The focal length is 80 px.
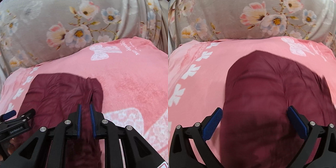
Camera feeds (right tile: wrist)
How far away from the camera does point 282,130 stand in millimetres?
91

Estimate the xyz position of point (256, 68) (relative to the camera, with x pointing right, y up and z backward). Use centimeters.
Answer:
(0.9, 3.1, -15.5)

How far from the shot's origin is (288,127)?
0.09 metres

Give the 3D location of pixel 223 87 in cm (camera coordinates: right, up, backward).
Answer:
(-9.1, -1.1, -23.7)

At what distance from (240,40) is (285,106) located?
1.879ft

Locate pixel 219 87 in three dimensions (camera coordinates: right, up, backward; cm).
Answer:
(-10.4, -1.2, -23.7)

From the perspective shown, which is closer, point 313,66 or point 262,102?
point 262,102

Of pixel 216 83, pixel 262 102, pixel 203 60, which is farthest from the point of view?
pixel 203 60

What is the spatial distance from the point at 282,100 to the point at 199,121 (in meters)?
0.20

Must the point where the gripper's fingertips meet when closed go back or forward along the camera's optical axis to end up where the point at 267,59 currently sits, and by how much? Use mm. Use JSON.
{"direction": "forward", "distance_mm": 40}

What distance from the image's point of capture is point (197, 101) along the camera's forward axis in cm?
19.8

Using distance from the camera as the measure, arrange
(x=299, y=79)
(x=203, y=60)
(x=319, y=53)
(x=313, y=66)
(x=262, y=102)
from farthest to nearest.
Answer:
(x=319, y=53), (x=203, y=60), (x=313, y=66), (x=299, y=79), (x=262, y=102)

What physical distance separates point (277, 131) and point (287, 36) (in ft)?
2.33

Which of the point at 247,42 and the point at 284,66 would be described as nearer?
the point at 284,66

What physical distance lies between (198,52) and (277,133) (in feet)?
1.98

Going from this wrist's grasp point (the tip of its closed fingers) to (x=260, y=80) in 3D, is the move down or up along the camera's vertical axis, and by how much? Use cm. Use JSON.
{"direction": "up", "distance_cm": 4.0}

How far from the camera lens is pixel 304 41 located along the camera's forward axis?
508mm

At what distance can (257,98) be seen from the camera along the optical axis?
0.393 feet

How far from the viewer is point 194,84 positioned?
0.25m

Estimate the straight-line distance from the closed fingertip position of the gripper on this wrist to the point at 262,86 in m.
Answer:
0.03

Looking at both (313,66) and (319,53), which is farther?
(319,53)

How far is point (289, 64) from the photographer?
176 millimetres

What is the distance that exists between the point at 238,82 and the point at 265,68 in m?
0.06

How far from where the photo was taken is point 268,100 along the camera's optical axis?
119 millimetres

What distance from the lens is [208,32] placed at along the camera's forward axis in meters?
0.46

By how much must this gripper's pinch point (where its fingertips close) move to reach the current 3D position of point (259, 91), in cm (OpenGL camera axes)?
(0.7, 2.2, 0.3)

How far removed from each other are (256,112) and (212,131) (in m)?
0.07
